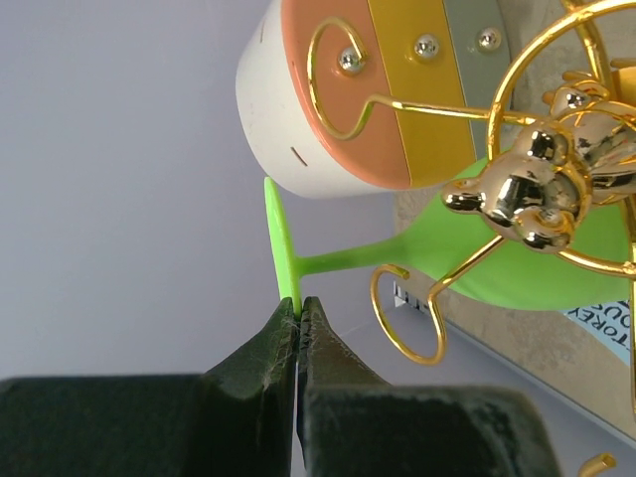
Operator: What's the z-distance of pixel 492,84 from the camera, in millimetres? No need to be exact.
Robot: Around 369 millimetres
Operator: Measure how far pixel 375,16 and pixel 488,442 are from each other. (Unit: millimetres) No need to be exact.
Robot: Around 347 millimetres
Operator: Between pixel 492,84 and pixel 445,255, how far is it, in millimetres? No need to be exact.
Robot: Around 299 millimetres
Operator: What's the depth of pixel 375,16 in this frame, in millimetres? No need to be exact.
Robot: Around 312 millimetres
